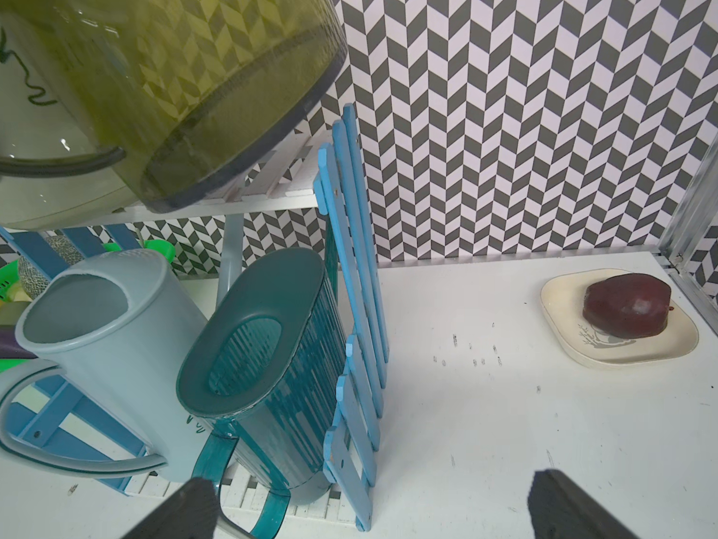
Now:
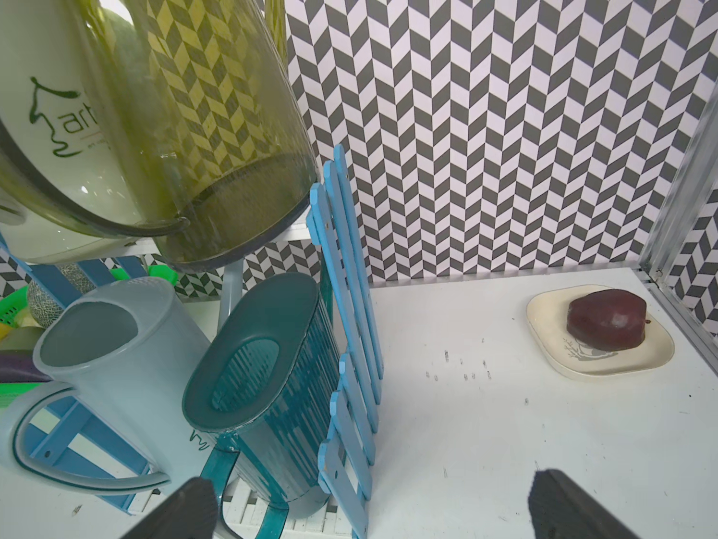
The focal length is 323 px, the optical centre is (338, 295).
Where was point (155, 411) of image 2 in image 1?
[149, 393]
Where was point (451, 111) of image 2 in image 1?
[468, 77]
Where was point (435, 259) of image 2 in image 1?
[444, 239]
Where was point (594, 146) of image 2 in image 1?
[622, 119]
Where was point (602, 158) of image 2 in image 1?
[628, 132]
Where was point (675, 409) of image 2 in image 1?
[695, 400]
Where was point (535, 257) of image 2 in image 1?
[549, 239]
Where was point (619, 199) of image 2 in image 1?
[643, 178]
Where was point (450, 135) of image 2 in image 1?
[466, 103]
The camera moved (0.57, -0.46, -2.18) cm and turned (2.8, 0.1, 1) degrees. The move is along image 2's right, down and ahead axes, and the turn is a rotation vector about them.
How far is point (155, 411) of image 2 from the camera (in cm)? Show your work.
In image 1: (149, 393)
Lens distortion: small, but non-square pixels can throw off triangulation
Estimated depth ≈ 27.0 cm
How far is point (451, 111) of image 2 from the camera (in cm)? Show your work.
In image 1: (468, 77)
Lens distortion: small, but non-square pixels can throw off triangulation
Estimated depth ≈ 44.9 cm
